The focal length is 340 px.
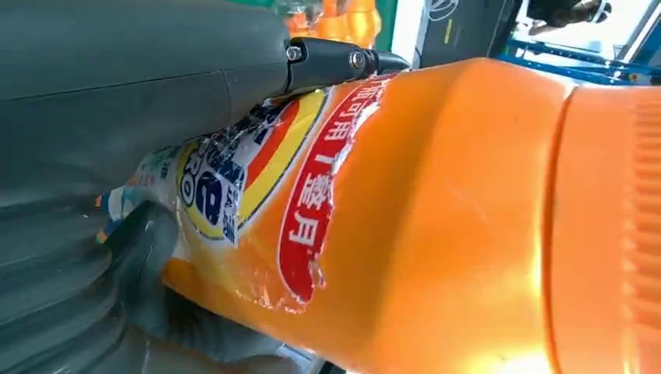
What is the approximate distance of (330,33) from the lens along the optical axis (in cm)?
41.6

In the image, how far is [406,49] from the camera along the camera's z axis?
2.461ft
